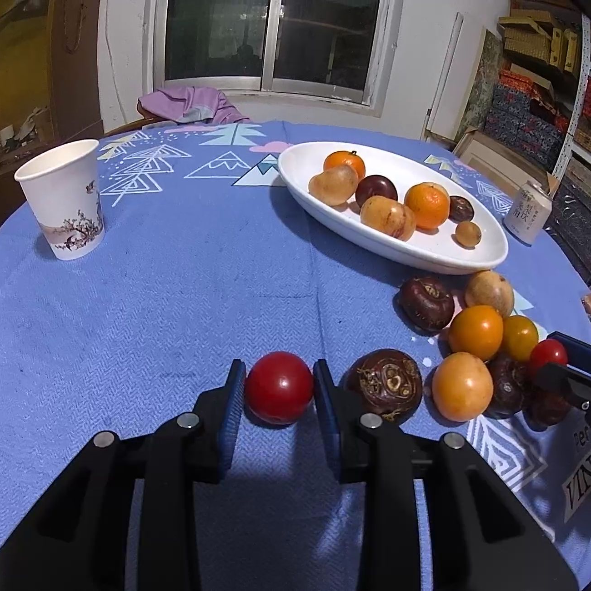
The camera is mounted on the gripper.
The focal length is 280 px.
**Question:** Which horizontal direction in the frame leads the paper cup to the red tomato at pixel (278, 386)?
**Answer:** right

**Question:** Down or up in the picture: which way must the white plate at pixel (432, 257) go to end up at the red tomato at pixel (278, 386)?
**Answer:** down

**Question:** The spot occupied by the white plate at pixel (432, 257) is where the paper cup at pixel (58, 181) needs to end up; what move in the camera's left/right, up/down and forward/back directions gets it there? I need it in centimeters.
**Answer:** right 25.3 centimeters, down 5.3 centimeters and forward 3.1 centimeters

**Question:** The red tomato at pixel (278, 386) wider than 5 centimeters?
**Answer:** no

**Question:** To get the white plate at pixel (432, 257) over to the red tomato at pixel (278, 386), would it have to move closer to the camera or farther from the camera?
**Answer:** closer

